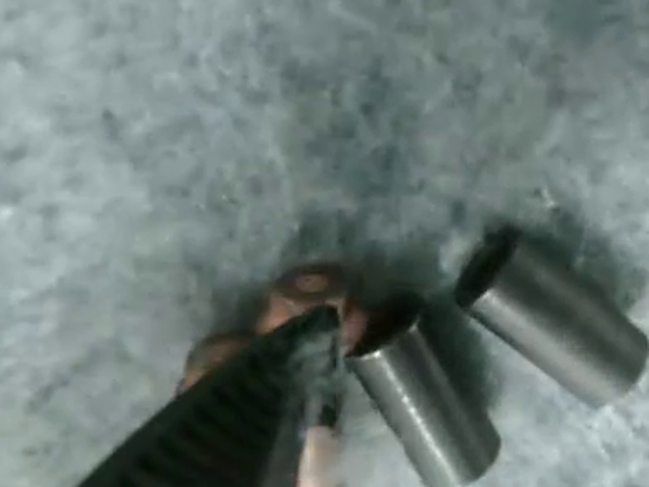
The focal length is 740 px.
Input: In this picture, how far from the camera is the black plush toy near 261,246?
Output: I can't spot any black plush toy.
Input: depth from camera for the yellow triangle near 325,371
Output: I can't answer that: there isn't a yellow triangle in the photo.
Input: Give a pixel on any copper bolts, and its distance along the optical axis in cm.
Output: 310,285, 13.7 cm
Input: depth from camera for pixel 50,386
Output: 15.4 cm.
